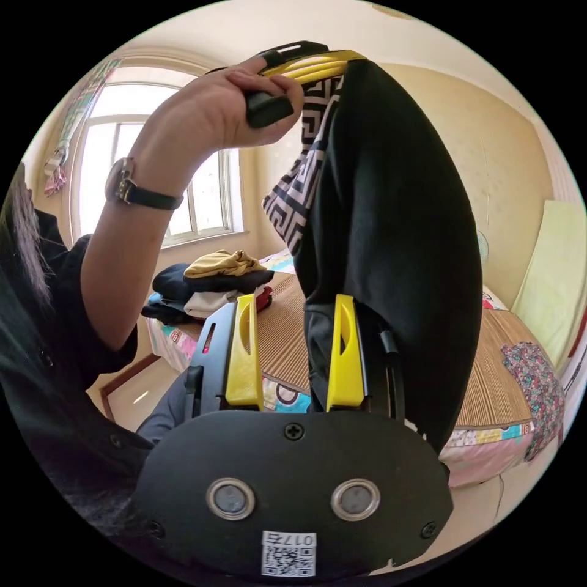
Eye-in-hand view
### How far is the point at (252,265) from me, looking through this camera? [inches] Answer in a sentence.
Measured from the camera, the point at (252,265) is 23.9in away.

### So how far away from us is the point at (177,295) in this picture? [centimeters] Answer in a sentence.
Seen from the camera, the point at (177,295) lies at a depth of 59.3cm.

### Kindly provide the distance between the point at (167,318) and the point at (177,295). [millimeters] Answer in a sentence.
From the point at (167,318) to the point at (177,295) it is 138mm.

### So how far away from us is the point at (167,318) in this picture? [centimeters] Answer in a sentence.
The camera is separated from the point at (167,318) by 63.4cm.

